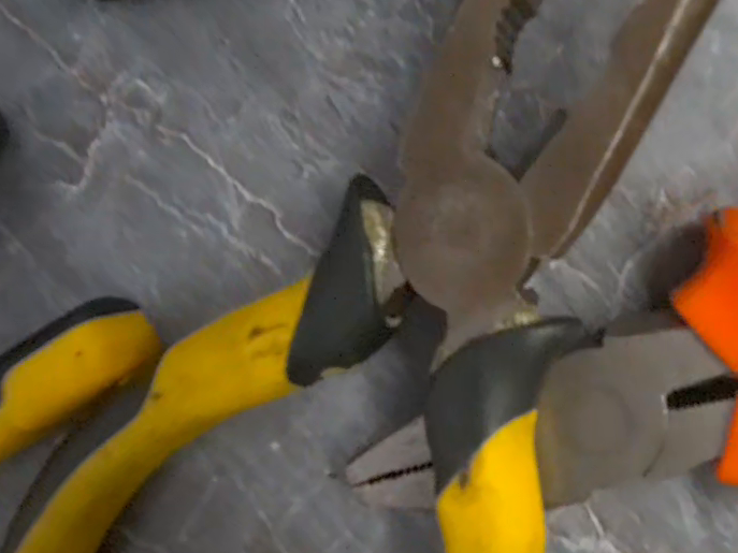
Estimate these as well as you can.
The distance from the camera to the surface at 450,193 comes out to 9 centimeters.
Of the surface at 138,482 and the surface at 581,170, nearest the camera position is the surface at 581,170.
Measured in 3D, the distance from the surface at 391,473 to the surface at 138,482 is 4 centimeters.
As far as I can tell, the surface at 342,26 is 12 centimeters from the camera.
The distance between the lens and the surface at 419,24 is 11 centimeters.
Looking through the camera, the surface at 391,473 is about 12 centimeters away.
